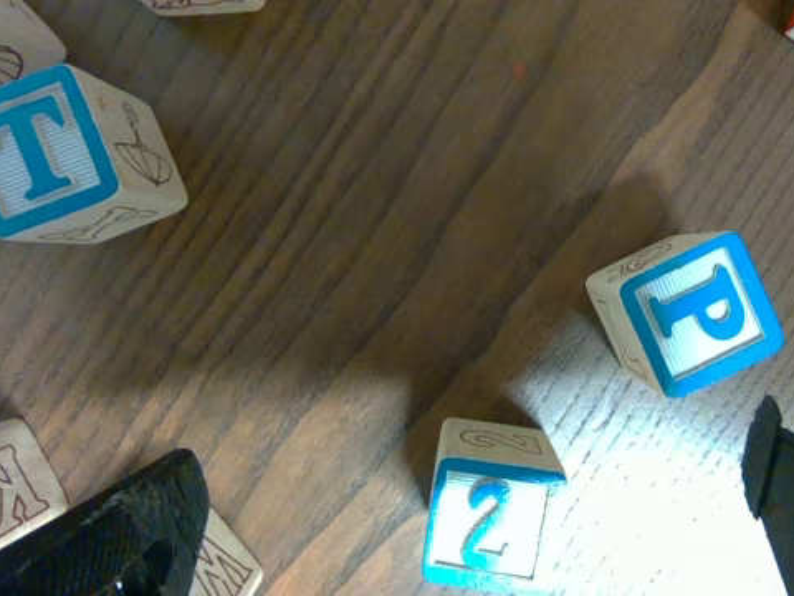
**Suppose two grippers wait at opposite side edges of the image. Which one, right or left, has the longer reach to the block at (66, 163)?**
right

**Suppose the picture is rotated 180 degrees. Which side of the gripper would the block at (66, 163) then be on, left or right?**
right

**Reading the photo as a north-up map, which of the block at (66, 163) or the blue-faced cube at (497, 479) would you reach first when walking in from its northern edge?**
the block

